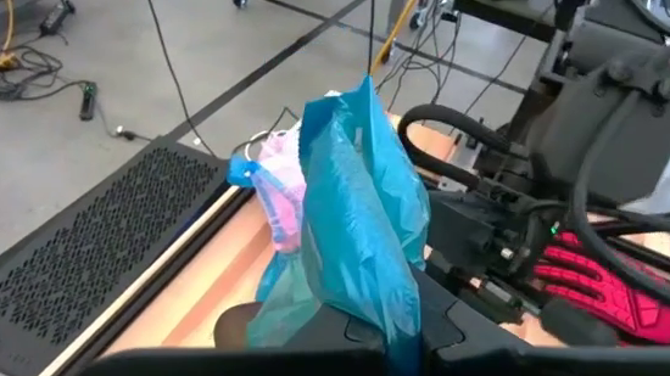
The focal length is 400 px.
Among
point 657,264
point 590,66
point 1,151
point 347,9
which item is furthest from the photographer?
point 347,9

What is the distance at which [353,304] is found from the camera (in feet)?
0.23

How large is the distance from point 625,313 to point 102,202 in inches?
40.11

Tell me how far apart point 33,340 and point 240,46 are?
2205 mm

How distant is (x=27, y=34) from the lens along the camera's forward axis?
2362 mm

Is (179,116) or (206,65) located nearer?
(179,116)

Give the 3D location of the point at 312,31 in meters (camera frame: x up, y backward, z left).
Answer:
(1.101, -2.806, 0.155)

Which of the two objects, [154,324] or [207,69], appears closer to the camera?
[154,324]

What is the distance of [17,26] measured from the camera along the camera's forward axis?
7.879 feet

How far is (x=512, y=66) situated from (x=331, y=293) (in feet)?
10.08

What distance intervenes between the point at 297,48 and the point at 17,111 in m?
1.56

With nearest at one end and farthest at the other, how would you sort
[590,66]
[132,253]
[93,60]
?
[590,66] < [132,253] < [93,60]

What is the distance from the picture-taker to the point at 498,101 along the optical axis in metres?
2.43

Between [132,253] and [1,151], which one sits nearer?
[132,253]

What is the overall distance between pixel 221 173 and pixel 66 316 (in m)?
0.44

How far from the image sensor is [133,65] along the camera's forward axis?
2285 mm

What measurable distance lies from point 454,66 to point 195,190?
7.291 feet

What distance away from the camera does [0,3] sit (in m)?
2.26

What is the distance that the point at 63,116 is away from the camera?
193.5 centimetres

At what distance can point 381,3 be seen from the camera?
10.361 feet

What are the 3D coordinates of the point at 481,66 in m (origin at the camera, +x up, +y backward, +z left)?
(0.832, -2.688, -1.005)

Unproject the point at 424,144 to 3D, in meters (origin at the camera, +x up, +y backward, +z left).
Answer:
(0.094, -0.846, -0.193)

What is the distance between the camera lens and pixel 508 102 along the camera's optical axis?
243.3cm
